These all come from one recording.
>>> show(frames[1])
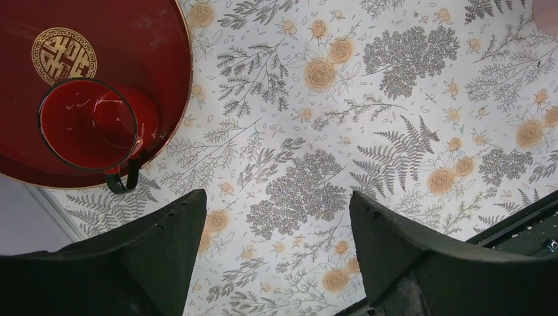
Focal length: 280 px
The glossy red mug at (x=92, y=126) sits 11 in from the gripper's fingertips.
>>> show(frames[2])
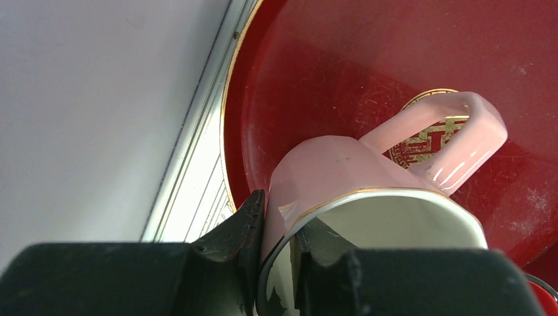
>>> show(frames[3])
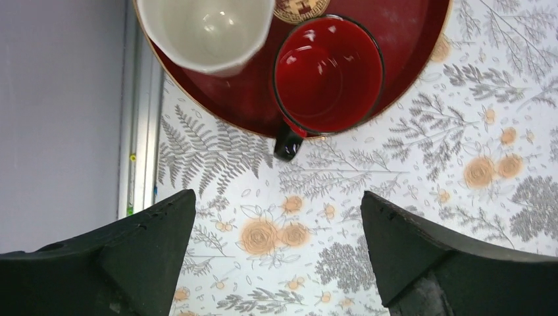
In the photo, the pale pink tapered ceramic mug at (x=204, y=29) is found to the left of the gripper.
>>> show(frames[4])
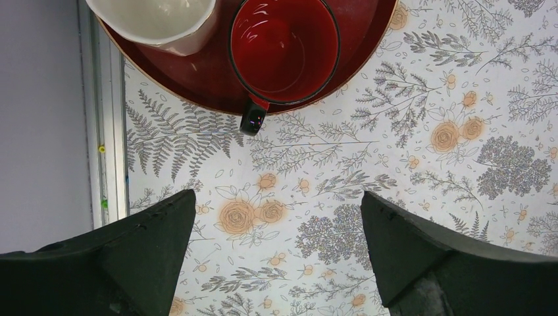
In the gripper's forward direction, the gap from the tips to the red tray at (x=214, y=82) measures 7 in.
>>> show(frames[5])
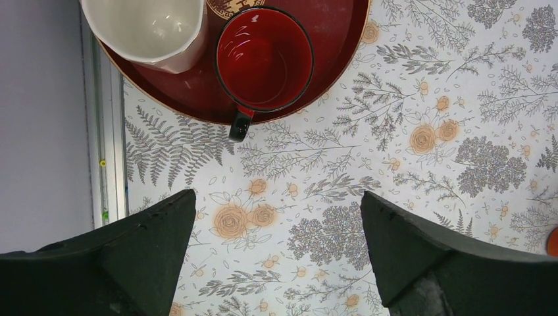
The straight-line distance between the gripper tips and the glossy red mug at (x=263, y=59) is 9 in.
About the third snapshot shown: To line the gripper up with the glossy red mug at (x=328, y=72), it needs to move 2 in right.
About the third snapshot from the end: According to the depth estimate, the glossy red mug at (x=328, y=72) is 12 in from the camera.
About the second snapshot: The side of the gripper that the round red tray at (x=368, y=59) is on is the right.
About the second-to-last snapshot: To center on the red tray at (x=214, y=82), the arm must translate left.
